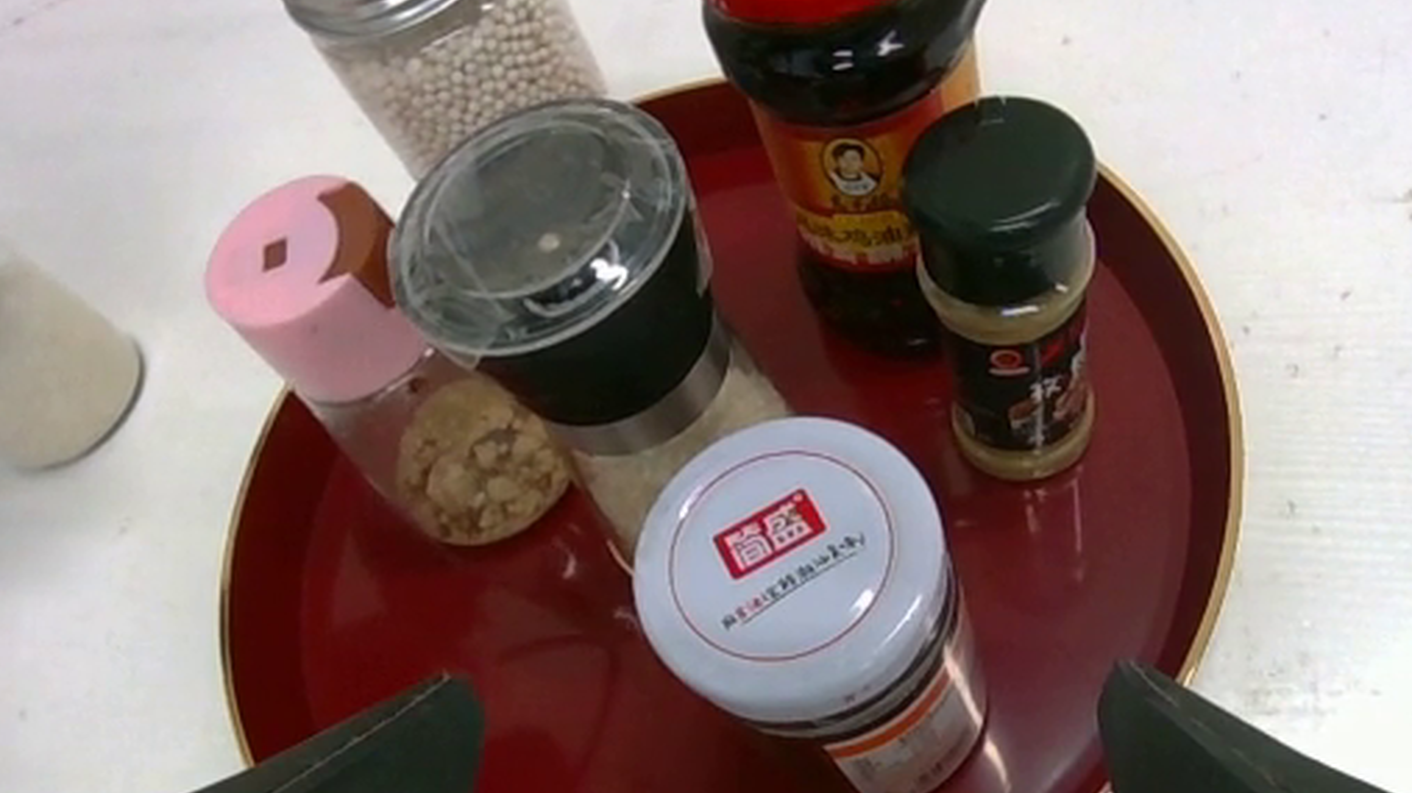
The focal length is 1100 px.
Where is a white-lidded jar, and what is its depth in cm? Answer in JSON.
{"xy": [797, 588], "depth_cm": 20.8}
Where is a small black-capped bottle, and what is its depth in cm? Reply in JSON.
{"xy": [1001, 176], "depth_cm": 22.7}
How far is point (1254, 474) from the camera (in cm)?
30.3
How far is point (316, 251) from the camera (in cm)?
26.2
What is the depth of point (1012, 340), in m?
0.254
